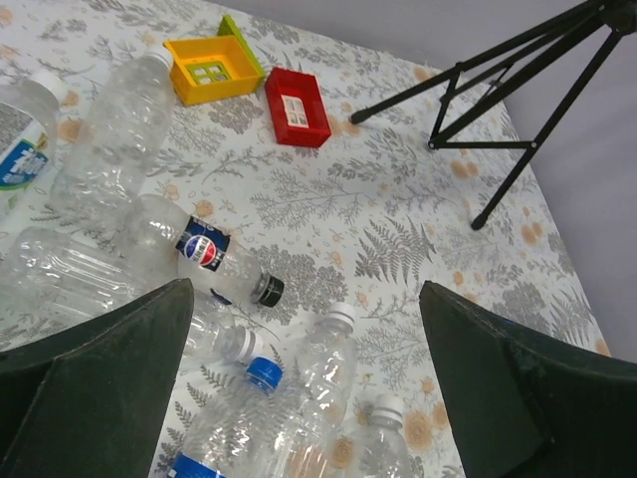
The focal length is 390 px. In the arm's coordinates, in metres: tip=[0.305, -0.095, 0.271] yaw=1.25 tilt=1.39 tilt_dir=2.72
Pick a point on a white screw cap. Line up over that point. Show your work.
White screw cap: at (45, 79)
Spot straight below the gripper: (173, 376)
Gap right in the picture ≈ -0.160 m
Gap up in the picture ≈ 0.228 m
Picture right, in the arm's axes = (cos(yaw), sin(yaw)) = (cos(1.25), sin(1.25)) = (0.315, 0.949)
Picture up, in the arm's axes = (-sin(yaw), cos(yaw)) = (-0.949, 0.315)
Move = gap right × picture right + gap up × picture up = -0.160 × (0.315, 0.949) + 0.228 × (-0.949, 0.315) = (-0.267, -0.080) m
Goal = tip + move = (0.305, -0.095) + (-0.267, -0.080) = (0.038, -0.175) m
Length of the move = √((-0.267)² + (-0.080)²) = 0.279 m
Already lined up (within 0.02 m)? 0.279 ≥ 0.02, so no
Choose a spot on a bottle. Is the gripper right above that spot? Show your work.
Bottle: at (113, 153)
Spot straight below the gripper: (173, 376)
Gap right in the picture ≈ -0.095 m
Gap up in the picture ≈ 0.204 m
Picture right, in the arm's axes = (cos(yaw), sin(yaw)) = (cos(1.25), sin(1.25)) = (0.315, 0.949)
Picture up, in the arm's axes = (-sin(yaw), cos(yaw)) = (-0.949, 0.315)
Move = gap right × picture right + gap up × picture up = -0.095 × (0.315, 0.949) + 0.204 × (-0.949, 0.315) = (-0.224, -0.026) m
Goal = tip + move = (0.305, -0.095) + (-0.224, -0.026) = (0.081, -0.121) m
Length of the move = √((-0.224)² + (-0.026)²) = 0.226 m
Lined up (within 0.02 m)? 0.226 ≥ 0.02, so no
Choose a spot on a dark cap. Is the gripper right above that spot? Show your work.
Dark cap: at (273, 293)
Spot straight below the gripper: (173, 376)
Gap right in the picture ≈ 0.074 m
Gap up in the picture ≈ 0.079 m
Picture right, in the arm's axes = (cos(yaw), sin(yaw)) = (cos(1.25), sin(1.25)) = (0.315, 0.949)
Picture up, in the arm's axes = (-sin(yaw), cos(yaw)) = (-0.949, 0.315)
Move = gap right × picture right + gap up × picture up = 0.074 × (0.315, 0.949) + 0.079 × (-0.949, 0.315) = (-0.052, 0.095) m
Goal = tip + move = (0.305, -0.095) + (-0.052, 0.095) = (0.253, 0.000) m
Length of the move = √((-0.052)² + 0.095²) = 0.108 m
Lined up (within 0.02 m)? 0.108 ≥ 0.02, so no
